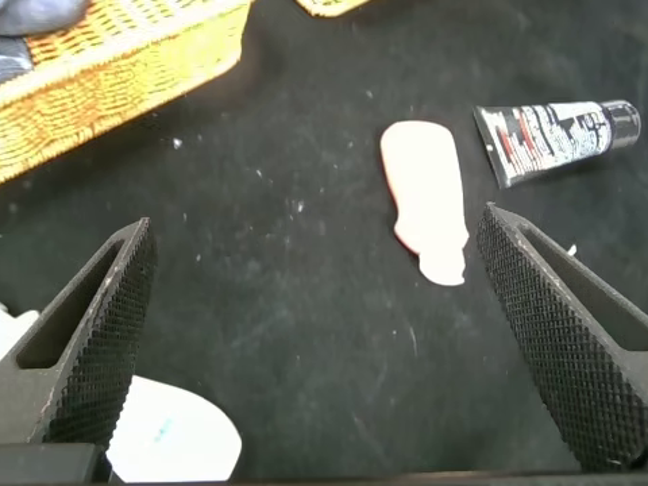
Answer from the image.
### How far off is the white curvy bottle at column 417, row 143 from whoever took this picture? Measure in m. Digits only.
0.304

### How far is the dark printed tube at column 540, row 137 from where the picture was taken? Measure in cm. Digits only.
35.3

